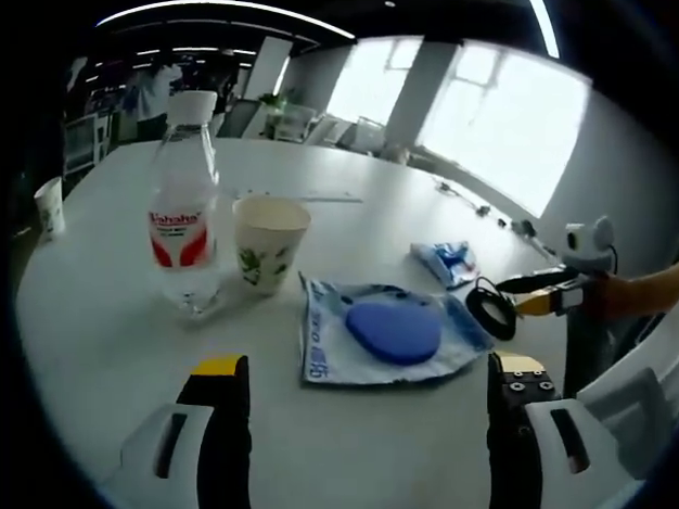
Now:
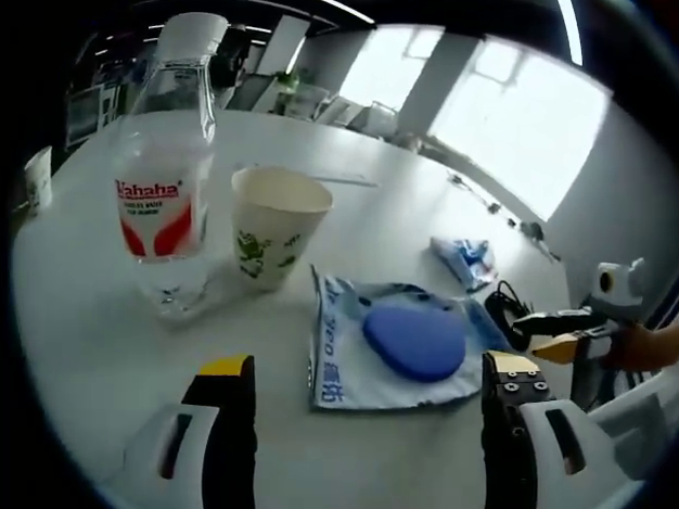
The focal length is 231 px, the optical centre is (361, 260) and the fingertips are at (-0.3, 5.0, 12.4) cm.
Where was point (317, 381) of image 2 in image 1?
[306, 361]
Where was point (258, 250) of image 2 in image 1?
[256, 261]
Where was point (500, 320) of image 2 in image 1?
[478, 311]
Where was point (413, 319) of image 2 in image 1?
[392, 313]
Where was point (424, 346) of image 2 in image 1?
[401, 335]
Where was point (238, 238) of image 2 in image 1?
[240, 253]
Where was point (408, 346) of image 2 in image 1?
[386, 335]
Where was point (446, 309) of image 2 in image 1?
[423, 304]
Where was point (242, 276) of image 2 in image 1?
[245, 283]
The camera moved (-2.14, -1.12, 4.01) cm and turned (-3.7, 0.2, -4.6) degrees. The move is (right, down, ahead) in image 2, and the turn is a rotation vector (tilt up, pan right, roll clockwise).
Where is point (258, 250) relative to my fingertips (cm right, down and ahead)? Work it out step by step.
Match in image 1: (256, 261)
Lens distortion: small
Corrected for the turn = (256, 261) rotated by (3.7, -0.2, 4.6) degrees = (256, 238)
Disparity in y = 238 - 250 = -12 px
Pixels from centre = 238 - 260 = -22 px
Depth = (focal length * move down - pixels from centre * move ahead) / disparity = (231 * (-1.12) - (-22) * 4.01) / (-12) = (-258.72 - (-88.22)) / (-12) = -170.5 / (-12) = 14.2 cm
Right of the camera ~ -6.8 cm
Down from the camera ~ -0.7 cm
From the fingertips = (right, down, depth) - fingertips = (-6.8, -0.7, 14.2) - (-0.3, 5.0, 12.4) = (-6.5, -5.7, 1.8) cm
Between the fingers? no
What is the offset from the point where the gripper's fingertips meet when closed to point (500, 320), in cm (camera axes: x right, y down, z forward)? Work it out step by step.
Match in image 1: (478, 311)
Lens distortion: too large to triangulate
Estimated depth ~ 26.9 cm
Right of the camera ~ 19.3 cm
Down from the camera ~ 8.4 cm
From the fingertips = (right, down, depth) - fingertips = (19.3, 8.4, 26.9) - (-0.3, 5.0, 12.4) = (19.6, 3.4, 14.5) cm
Between the fingers? no
